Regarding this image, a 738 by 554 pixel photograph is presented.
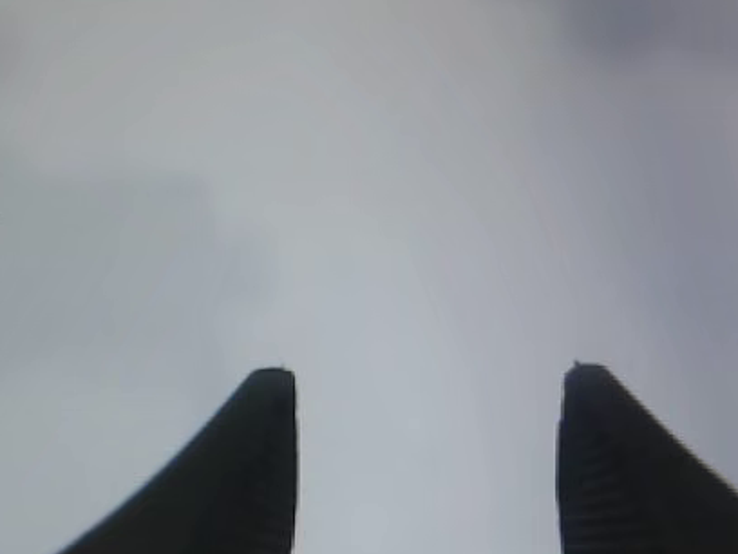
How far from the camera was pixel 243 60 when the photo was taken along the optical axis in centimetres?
32.6

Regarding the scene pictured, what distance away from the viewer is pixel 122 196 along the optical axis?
336mm

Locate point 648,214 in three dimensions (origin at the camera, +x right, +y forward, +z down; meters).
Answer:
(0.096, 0.302, -0.021)

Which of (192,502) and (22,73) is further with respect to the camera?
(22,73)

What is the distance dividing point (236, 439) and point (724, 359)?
24.2 cm

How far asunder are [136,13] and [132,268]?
0.313 ft

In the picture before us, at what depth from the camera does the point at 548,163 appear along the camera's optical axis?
307 millimetres

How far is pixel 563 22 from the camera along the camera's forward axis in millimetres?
305

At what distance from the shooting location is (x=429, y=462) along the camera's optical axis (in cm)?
31.9

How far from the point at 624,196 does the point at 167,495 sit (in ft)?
0.804

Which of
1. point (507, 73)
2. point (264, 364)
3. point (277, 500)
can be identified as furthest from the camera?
point (264, 364)

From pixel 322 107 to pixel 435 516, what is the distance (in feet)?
0.493

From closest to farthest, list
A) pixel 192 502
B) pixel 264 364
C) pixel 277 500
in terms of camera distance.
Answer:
pixel 192 502 < pixel 277 500 < pixel 264 364

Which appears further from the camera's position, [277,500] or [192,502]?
[277,500]

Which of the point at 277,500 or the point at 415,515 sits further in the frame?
the point at 415,515

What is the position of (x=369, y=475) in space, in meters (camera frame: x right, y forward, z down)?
(0.001, 0.323, 0.070)

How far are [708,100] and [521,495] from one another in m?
0.150

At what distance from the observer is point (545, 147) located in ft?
1.008

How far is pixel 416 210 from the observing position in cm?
31.6

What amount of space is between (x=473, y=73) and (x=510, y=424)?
12.4cm

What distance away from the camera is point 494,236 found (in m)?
0.312

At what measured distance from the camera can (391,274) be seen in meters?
0.319

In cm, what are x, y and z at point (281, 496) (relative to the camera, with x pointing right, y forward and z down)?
(-1.0, 11.1, 2.6)
